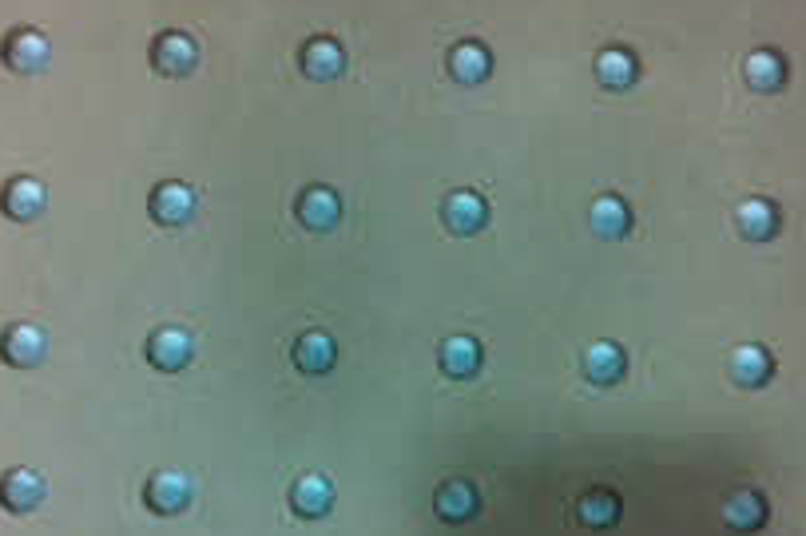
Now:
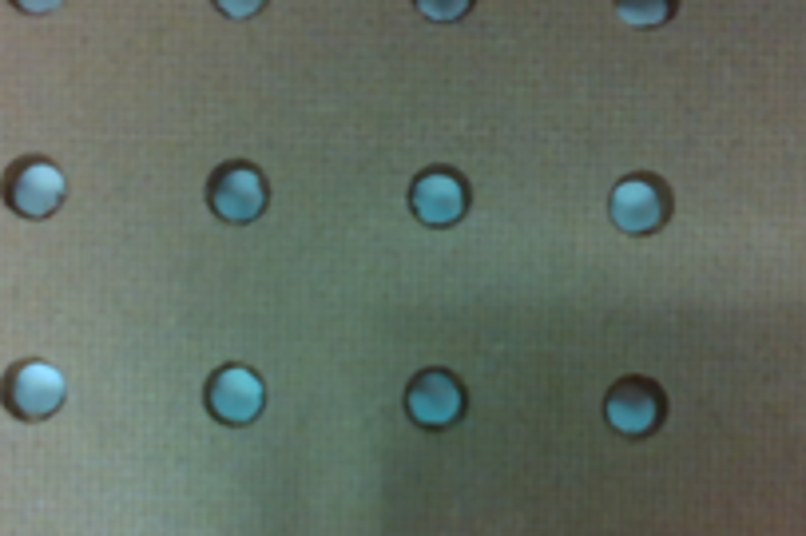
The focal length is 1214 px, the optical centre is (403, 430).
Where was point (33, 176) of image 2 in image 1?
[166, 338]
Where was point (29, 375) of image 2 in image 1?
[162, 480]
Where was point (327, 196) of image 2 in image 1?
[379, 355]
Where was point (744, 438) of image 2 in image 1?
[677, 531]
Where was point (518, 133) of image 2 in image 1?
[516, 310]
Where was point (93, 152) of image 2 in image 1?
[211, 323]
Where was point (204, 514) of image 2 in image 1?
out of view
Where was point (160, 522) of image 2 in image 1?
out of view
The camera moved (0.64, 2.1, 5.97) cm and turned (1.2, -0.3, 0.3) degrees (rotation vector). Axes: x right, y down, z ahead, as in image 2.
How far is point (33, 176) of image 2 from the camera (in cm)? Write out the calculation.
In image 1: (166, 338)
Lens distortion: small
Corrected for the turn = (166, 338) rotated by (-1.2, 0.3, -0.3) degrees = (172, 365)
Disparity in y = 365 - 176 = 189 px
Pixels from centre = 365 - 430 = -65 px
Depth = (focal length × move down - pixels from centre × move ahead) / disparity = (1214 × 2.1 - (-65) × 5.97) / 189 = (2549.4 - (-388.05)) / 189 = 2937.45 / 189 = 15.5 cm
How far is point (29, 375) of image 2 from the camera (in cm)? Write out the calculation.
In image 1: (162, 480)
Lens distortion: small
Corrected for the turn = (162, 480) rotated by (-1.2, 0.3, -0.3) degrees = (169, 507)
Disparity in x = 169 - 29 = 140 px
Pixels from centre = 169 - 403 = -234 px
Depth = (focal length × move right - pixels from centre × move ahead) / disparity = (1214 × 0.64 - (-234) × 5.97) / 140 = (776.96 - (-1396.98)) / 140 = 2173.94 / 140 = 15.5 cm
